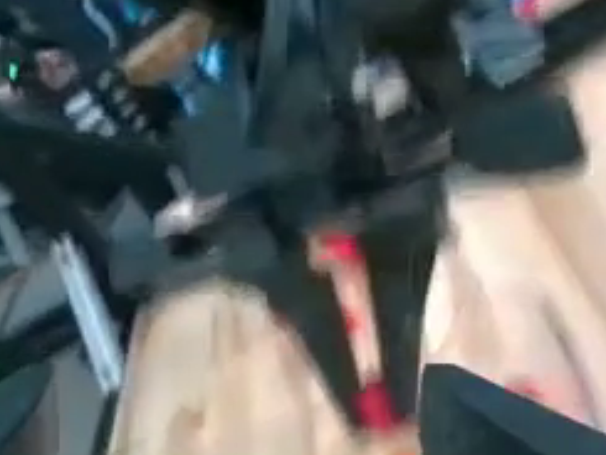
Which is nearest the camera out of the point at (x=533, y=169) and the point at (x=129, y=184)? point at (x=533, y=169)
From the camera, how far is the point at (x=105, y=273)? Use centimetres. 76.4
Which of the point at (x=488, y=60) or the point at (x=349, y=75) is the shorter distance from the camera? point at (x=349, y=75)
